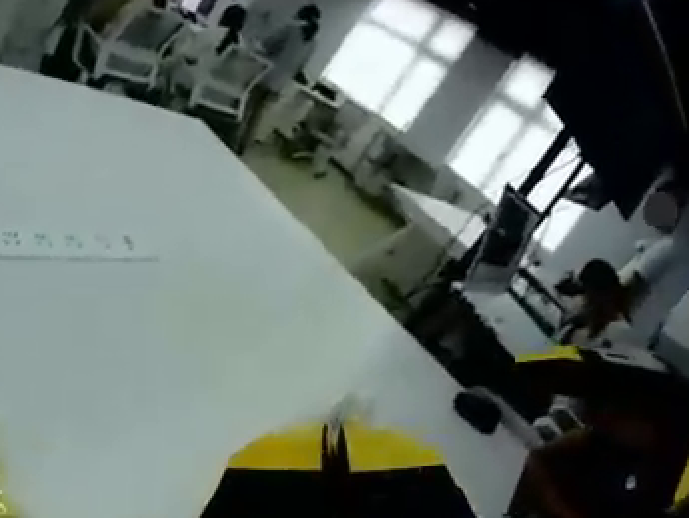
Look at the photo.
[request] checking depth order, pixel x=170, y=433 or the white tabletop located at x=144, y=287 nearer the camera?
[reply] Pixel x=170, y=433.
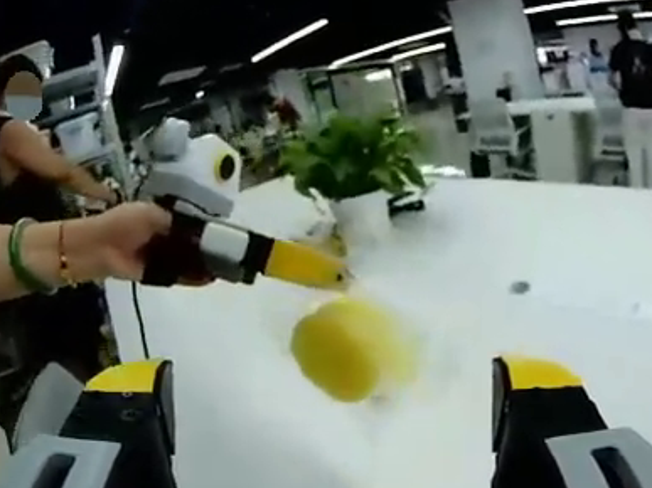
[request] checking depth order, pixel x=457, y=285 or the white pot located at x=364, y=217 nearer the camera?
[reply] Pixel x=457, y=285.
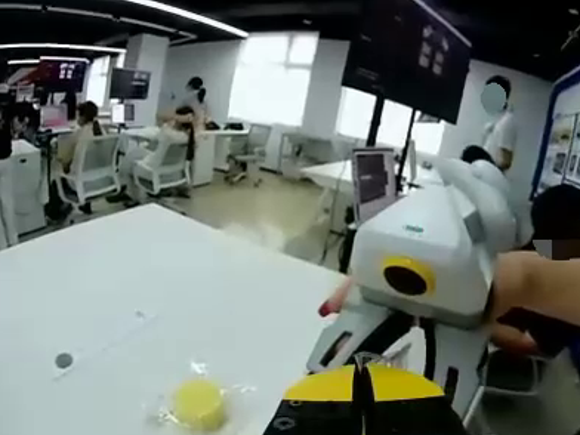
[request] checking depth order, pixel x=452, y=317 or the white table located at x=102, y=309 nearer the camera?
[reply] Pixel x=452, y=317.
